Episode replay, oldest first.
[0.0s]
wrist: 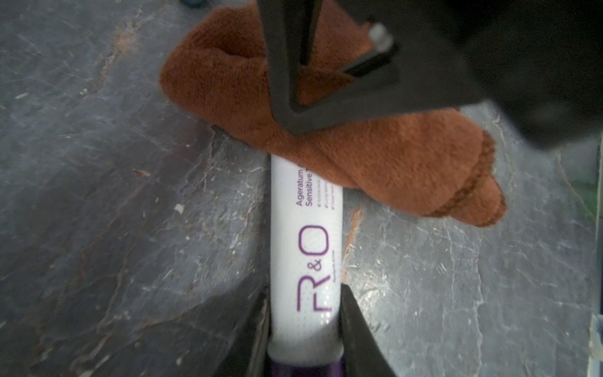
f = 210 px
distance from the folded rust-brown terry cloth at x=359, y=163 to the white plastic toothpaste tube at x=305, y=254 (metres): 0.04
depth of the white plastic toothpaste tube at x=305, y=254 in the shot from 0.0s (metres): 0.08
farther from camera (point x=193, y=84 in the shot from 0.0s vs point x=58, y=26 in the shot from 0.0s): point x=58, y=26 in the shot from 0.0s
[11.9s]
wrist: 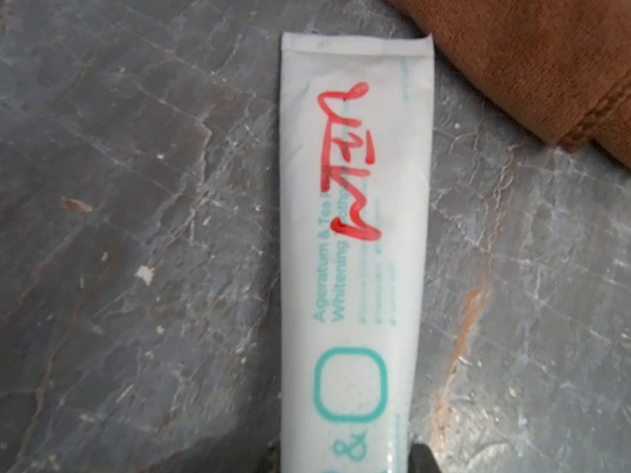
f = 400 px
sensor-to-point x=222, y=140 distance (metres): 0.12
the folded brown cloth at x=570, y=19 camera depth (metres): 0.12
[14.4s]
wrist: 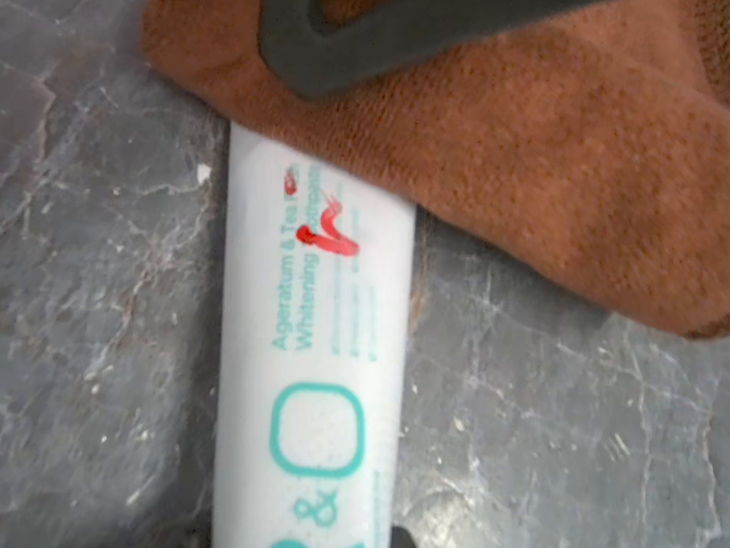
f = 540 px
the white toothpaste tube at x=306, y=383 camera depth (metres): 0.09
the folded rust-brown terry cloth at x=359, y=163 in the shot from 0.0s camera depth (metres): 0.09
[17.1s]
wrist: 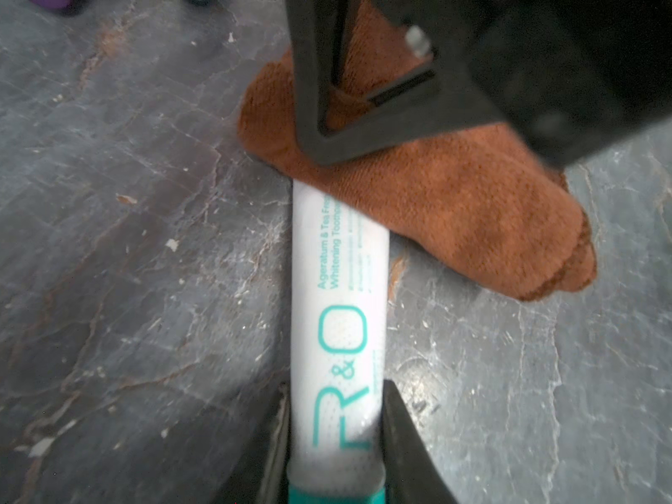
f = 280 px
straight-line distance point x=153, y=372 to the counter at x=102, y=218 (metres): 0.06
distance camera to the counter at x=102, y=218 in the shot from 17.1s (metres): 0.10
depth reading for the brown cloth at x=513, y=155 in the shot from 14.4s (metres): 0.11
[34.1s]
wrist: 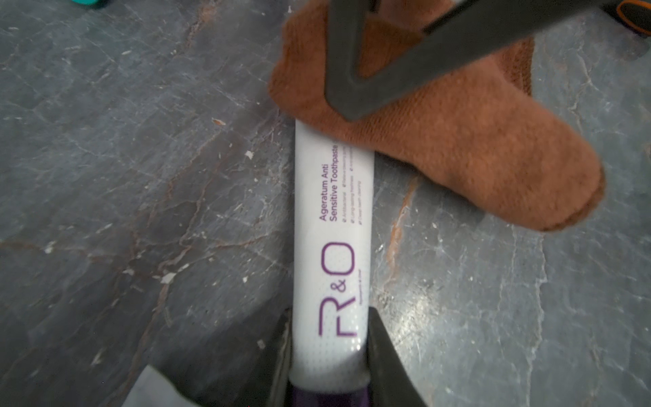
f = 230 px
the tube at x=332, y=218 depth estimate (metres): 0.09
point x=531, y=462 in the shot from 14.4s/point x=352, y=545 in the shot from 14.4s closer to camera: point x=352, y=545 in the shot from 14.4s
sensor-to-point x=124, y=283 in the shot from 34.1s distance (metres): 0.09
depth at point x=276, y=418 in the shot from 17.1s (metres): 0.08
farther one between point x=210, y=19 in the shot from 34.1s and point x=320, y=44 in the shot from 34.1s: point x=210, y=19 in the shot from 34.1s
